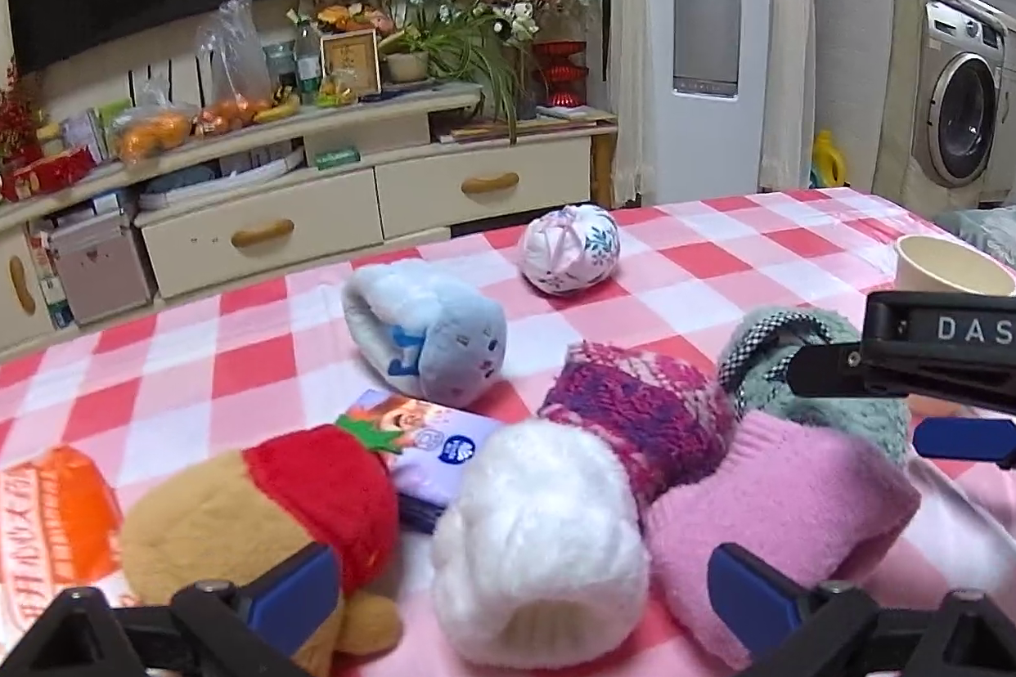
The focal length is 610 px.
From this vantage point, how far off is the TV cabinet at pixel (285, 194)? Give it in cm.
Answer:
around 112.8 centimeters
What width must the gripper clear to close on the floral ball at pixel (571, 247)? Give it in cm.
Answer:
around 7.0 centimeters
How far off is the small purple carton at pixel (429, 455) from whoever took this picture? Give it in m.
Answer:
around 0.224 meters
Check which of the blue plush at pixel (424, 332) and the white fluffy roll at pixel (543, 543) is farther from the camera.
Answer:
the blue plush
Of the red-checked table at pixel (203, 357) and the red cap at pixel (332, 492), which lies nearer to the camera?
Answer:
the red cap
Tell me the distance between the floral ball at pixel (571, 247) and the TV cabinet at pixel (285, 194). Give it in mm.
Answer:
around 995 millimeters
